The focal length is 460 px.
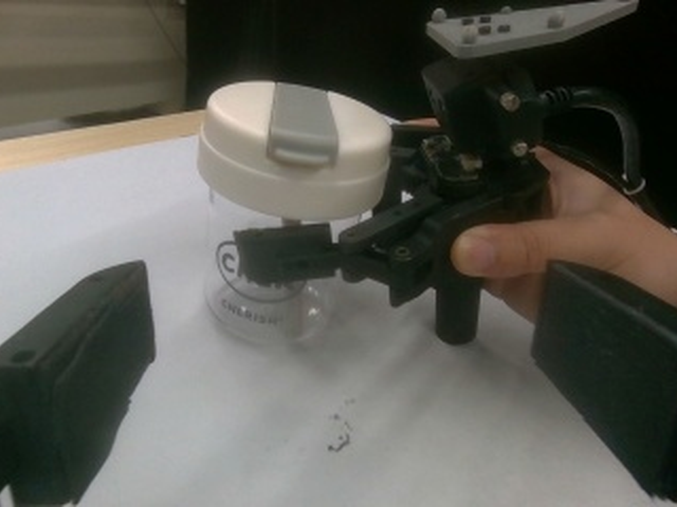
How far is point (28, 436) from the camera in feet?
0.19

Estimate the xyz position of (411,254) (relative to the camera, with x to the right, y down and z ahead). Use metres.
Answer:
(0.025, 0.000, 0.165)

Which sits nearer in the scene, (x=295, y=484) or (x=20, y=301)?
(x=295, y=484)

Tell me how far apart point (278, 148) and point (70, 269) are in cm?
16.6

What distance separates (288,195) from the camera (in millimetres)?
169

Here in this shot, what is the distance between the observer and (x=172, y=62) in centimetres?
167.1

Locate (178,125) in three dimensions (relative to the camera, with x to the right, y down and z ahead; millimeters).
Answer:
(-181, -145, 504)

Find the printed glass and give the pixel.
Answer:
(267,307)

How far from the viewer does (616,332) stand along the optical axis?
3.03 inches

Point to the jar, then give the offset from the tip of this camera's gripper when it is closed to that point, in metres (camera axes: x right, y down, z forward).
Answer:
(295,148), offset (-0.015, -0.045, 0.048)

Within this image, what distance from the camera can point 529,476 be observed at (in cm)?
20.8

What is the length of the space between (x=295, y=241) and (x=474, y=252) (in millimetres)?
66

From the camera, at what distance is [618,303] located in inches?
3.05

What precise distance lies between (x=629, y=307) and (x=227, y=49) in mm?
1622

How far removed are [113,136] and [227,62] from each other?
3.925 feet

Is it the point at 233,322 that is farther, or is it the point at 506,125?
the point at 233,322

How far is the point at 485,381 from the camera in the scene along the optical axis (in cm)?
25.2

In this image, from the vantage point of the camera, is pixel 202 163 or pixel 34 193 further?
pixel 34 193

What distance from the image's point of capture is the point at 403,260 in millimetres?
163
